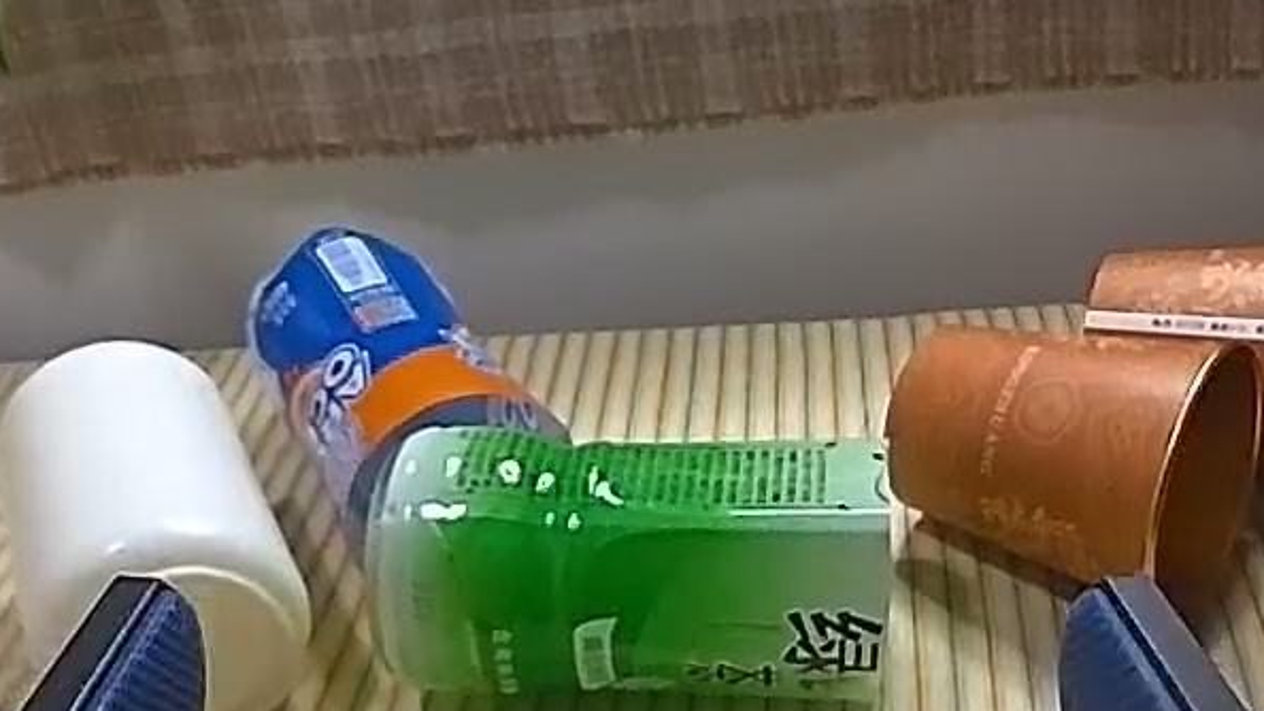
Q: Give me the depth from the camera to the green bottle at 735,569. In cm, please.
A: 27.1 cm.
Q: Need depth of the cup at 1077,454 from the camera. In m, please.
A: 0.287 m.
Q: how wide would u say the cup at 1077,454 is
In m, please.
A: 0.054 m.
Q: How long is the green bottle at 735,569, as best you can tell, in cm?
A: 11.4 cm.
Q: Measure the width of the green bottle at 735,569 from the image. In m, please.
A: 0.055 m.
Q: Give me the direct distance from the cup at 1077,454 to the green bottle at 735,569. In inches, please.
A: 3.3 in.
